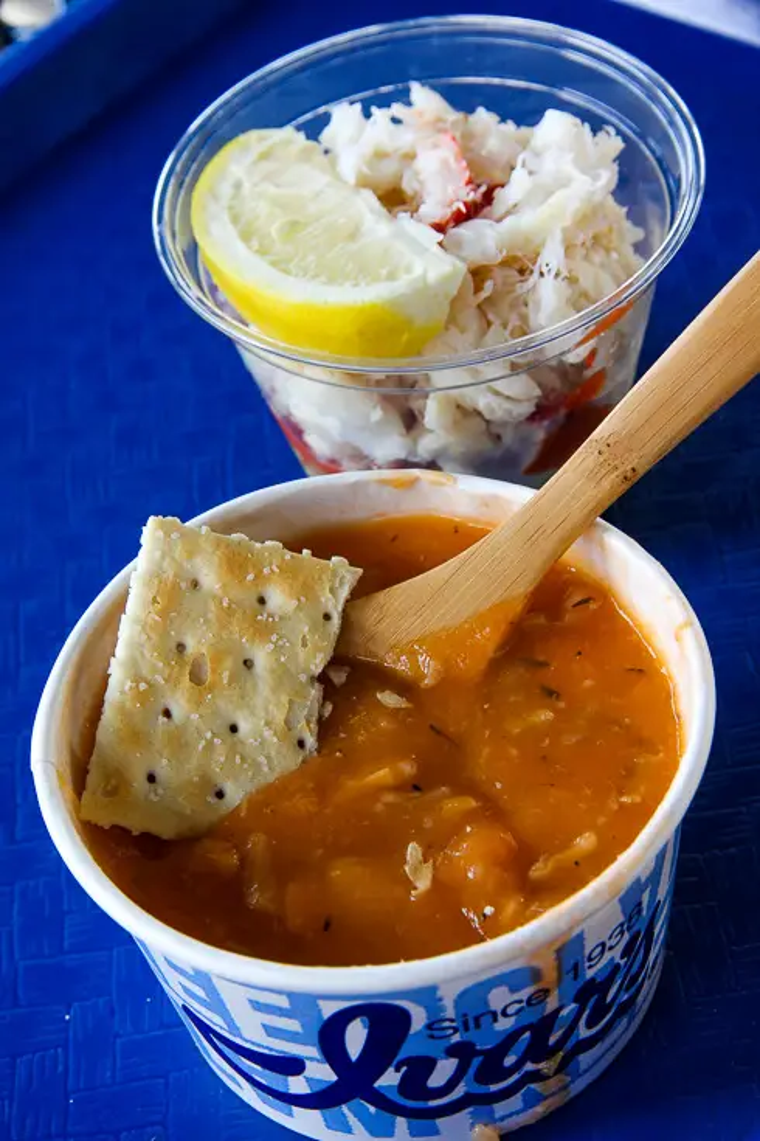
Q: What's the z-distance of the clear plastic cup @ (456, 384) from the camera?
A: From the lens, the clear plastic cup @ (456, 384) is about 350 millimetres away.
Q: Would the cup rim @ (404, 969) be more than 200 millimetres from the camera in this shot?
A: yes
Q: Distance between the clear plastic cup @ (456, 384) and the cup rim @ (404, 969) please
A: The actual distance between the clear plastic cup @ (456, 384) and the cup rim @ (404, 969) is close to 120 millimetres.
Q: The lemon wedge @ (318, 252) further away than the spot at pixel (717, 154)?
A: no
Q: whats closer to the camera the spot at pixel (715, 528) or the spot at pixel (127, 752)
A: The nearer to the camera, of the spot at pixel (715, 528) and the spot at pixel (127, 752), is the spot at pixel (127, 752).
